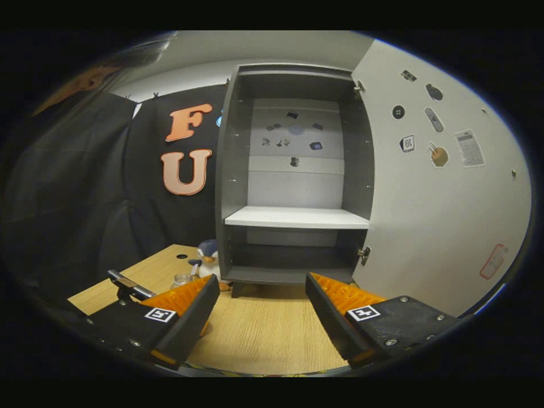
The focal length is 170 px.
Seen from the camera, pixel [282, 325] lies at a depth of 334 millimeters.
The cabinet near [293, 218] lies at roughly 464 millimeters from the camera.
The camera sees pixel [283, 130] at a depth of 660 millimeters.
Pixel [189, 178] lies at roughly 888 millimeters from the camera.
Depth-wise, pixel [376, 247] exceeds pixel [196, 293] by 221 millimeters.
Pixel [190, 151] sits 857 millimeters from the camera.
